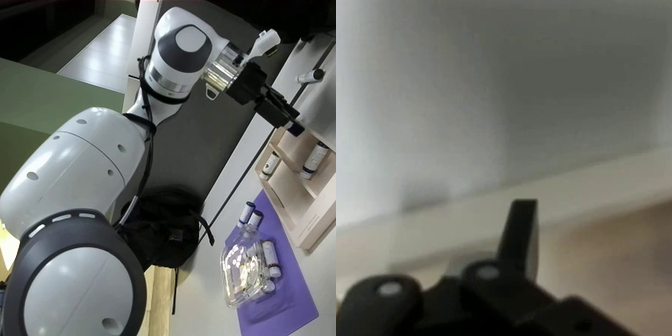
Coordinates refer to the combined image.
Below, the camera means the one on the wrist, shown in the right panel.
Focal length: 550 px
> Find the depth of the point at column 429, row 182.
From the viewpoint of this photo, the point at column 429, row 182 is 18.8 centimeters away.
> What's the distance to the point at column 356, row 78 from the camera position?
Seen from the camera, the point at column 356, row 78 lies at a depth of 16.4 centimeters.
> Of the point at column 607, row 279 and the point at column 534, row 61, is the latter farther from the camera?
no
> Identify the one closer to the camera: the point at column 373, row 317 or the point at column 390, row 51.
Between the point at column 373, row 317 and the point at column 390, row 51, the lens is nearest to the point at column 373, row 317.
